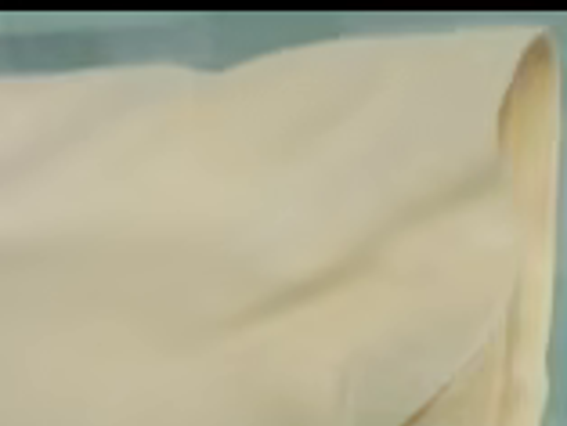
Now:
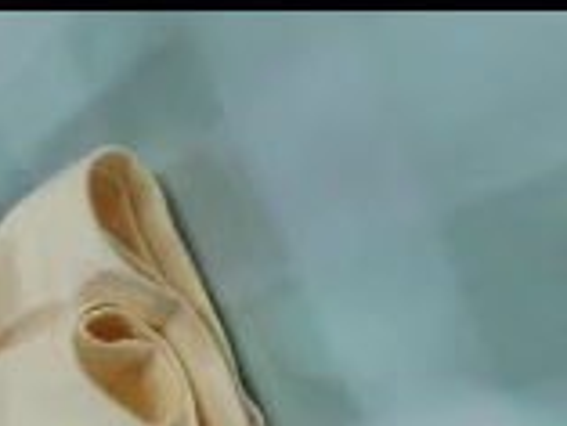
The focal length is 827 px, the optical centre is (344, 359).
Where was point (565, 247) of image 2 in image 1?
out of view
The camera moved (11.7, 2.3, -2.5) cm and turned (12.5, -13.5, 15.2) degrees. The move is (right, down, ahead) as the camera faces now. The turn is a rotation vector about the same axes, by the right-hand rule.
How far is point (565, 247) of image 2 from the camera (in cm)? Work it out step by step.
Match in image 1: out of view, so can't triangulate
Depth by eye: about 18.5 cm
